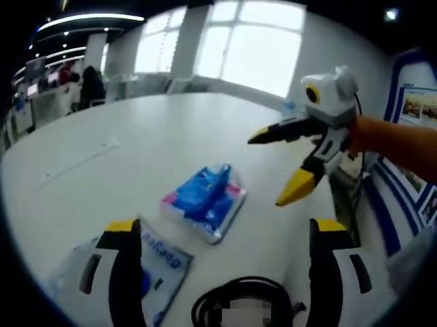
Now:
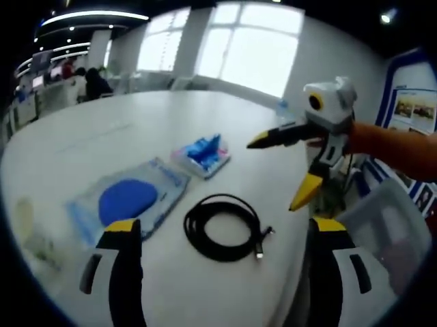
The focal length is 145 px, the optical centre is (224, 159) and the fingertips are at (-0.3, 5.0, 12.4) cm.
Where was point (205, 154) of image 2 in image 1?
[212, 200]
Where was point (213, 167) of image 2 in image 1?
[223, 225]
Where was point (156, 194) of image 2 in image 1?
[147, 279]
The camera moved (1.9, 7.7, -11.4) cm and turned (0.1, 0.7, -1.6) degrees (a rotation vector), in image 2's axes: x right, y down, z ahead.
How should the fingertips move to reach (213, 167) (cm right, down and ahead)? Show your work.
Same point in image 1: (223, 225)
Lens distortion: small
With the camera's turn undone = (223, 225) rotated by (-0.1, -0.7, 1.6) degrees = (219, 225)
Shift in y = 225 - 167 = 58 px
Pixels from centre = 225 - 159 = 66 px
Depth = (focal length × move down - pixels from centre × move ahead) / shift = (145 × 7.7 - 66 × (-11.4)) / 58 = (1116.5 - (-752.4)) / 58 = 1868.9 / 58 = 32.2 cm
Right of the camera = (x - centre x) × depth / focal length = (213 - 224) × 32.2 / 145 = -2.4 cm
Down from the camera = (y - centre y) × depth / focal length = (167 - 159) × 32.2 / 145 = 1.8 cm
Offset = (right, down, depth) - fingertips = (-2.4, 1.8, 32.2) - (-0.3, 5.0, 12.4) = (-2.1, -3.2, 19.8) cm
Would closing now pinch that exact spot? no
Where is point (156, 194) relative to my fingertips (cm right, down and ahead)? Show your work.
Same point in image 1: (147, 279)
Lens distortion: too large to triangulate
Depth by eye ≈ 21.3 cm
Right of the camera ≈ -11.1 cm
Down from the camera ≈ 5.6 cm
Offset = (right, down, depth) - fingertips = (-11.1, 5.6, 21.3) - (-0.3, 5.0, 12.4) = (-10.8, 0.6, 8.9) cm
Would closing now pinch that exact spot? no
